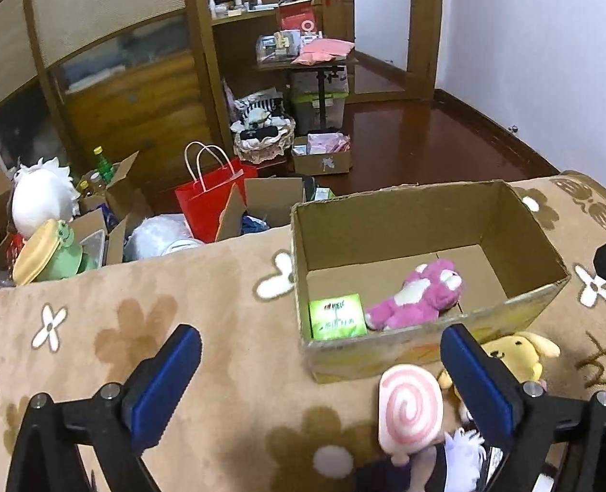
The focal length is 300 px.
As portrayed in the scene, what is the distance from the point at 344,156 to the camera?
1166mm

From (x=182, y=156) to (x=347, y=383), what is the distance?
1.272 metres

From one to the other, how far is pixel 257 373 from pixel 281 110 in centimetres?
127.0

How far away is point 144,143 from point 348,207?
1.230 metres

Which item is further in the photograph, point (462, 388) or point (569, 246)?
point (569, 246)

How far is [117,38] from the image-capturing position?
80.4 centimetres

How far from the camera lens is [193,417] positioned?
24.9 centimetres

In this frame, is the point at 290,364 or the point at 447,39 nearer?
the point at 290,364

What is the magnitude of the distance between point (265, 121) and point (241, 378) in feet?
3.490

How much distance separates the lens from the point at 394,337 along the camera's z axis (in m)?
0.190

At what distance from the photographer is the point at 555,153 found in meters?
1.061

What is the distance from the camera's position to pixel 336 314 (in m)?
0.281

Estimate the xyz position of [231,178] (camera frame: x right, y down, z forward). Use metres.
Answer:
(-0.209, -0.195, 0.834)

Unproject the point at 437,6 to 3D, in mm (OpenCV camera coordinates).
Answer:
(861, -1606, 1335)

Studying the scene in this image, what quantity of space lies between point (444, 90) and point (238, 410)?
2.296m

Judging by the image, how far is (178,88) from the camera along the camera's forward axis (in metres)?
1.028

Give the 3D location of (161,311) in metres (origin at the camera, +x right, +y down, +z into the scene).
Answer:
(-0.177, 0.081, 0.335)

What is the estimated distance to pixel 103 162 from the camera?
2.749ft

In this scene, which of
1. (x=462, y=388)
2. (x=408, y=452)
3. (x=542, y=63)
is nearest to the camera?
(x=462, y=388)

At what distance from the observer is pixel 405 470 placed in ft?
0.546

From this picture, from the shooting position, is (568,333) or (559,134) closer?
(568,333)

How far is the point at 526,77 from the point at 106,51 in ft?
6.654

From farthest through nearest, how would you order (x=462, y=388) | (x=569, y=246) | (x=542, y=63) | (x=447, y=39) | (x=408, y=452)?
(x=447, y=39) > (x=542, y=63) > (x=569, y=246) > (x=408, y=452) > (x=462, y=388)
